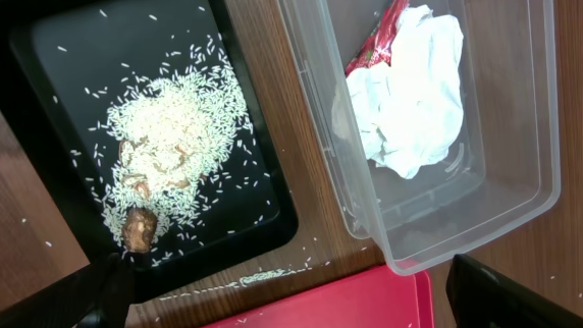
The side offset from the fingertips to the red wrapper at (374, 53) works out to 8 cm right.
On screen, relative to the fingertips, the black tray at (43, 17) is higher.
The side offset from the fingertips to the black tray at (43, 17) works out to 20 cm left.
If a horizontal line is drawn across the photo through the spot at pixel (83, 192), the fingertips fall below it.
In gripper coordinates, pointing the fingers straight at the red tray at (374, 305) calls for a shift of 11 cm right and 29 cm down.
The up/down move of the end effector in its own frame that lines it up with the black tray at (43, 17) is 5 cm up.
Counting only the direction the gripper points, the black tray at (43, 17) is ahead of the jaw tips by 22 cm.
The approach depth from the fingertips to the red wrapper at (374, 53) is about 25 cm.
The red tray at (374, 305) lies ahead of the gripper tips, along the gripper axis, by 22 cm.
